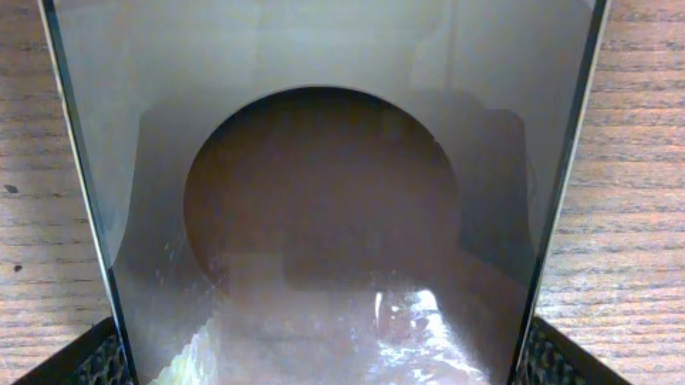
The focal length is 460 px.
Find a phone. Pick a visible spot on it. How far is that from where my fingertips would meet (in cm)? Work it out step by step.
Where the fingertips would meet: at (322, 347), depth ≈ 9.5 cm
Phone: at (321, 77), depth ≈ 6.9 cm
Ahead = object depth − fingertip depth = 6.9 − 9.5 = -2.6 cm
Right of the fingertips ≈ 0.0 cm
Down from the fingertips ≈ -5.0 cm
Distance = √(ahead² + right² + down²) = √((-2.6)² + 0.0² + (-5.0)²) = 5.6 cm
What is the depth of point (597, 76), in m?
0.077
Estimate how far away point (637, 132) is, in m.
0.081
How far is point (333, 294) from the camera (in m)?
0.085
